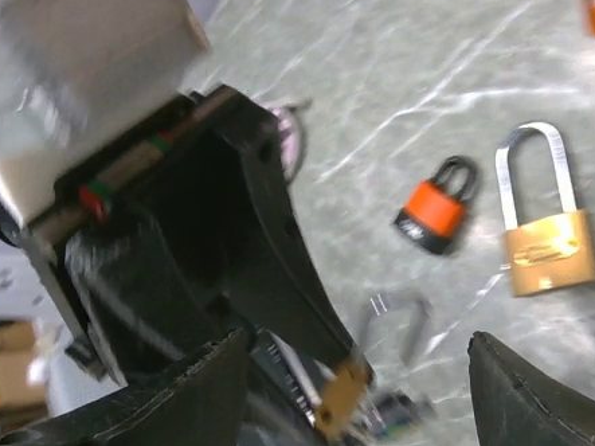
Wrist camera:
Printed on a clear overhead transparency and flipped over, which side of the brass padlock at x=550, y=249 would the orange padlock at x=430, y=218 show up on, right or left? right
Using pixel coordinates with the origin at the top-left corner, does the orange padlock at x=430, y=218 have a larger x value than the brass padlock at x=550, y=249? no
